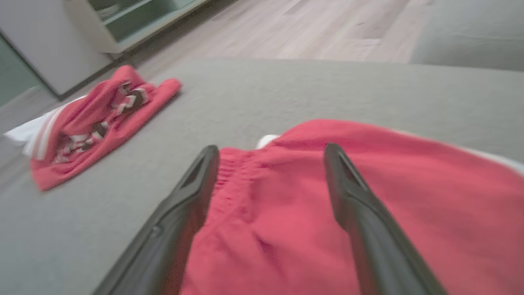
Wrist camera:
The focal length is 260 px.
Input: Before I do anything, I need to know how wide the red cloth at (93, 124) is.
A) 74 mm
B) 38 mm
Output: A) 74 mm
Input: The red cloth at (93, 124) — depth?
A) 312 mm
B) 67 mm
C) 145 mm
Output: A) 312 mm
